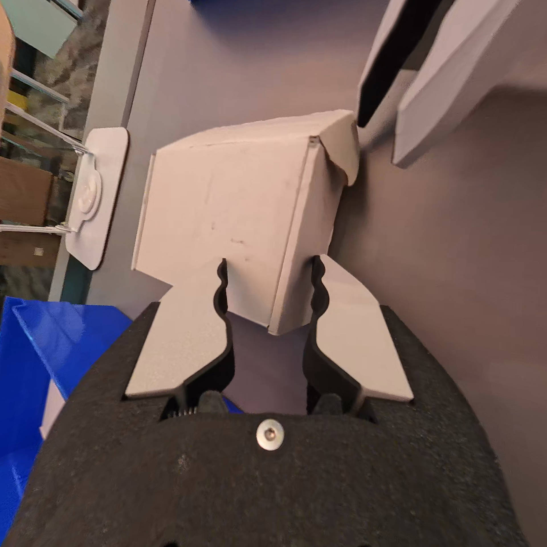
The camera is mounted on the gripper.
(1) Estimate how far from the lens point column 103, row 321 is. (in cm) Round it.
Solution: About 26 cm
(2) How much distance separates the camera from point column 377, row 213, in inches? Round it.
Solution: About 6 in
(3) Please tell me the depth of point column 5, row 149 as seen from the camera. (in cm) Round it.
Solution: About 357 cm
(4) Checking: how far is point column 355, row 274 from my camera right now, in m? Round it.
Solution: About 0.15 m
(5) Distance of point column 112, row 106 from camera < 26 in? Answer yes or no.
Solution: Yes
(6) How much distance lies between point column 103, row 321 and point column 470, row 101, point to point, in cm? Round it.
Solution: About 34 cm
